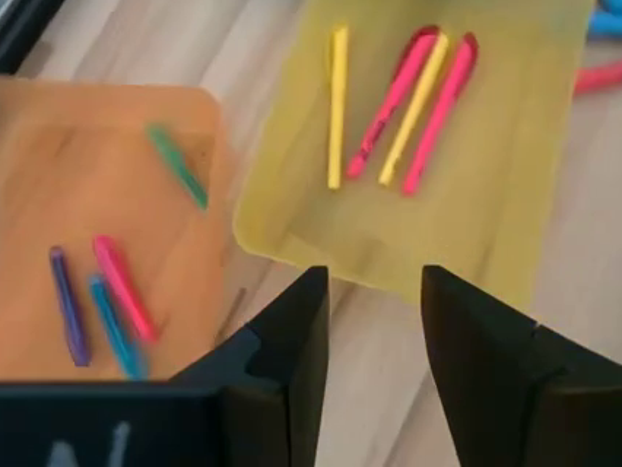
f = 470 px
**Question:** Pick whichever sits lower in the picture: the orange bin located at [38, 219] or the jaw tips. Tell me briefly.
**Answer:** In the picture, the jaw tips appear lower than the orange bin located at [38, 219].

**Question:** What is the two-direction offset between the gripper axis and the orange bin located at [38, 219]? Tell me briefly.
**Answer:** Go 9 in to the left and 3 in down.

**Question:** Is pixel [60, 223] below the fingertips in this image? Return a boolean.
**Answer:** False.

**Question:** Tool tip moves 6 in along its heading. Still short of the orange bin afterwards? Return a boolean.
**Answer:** true

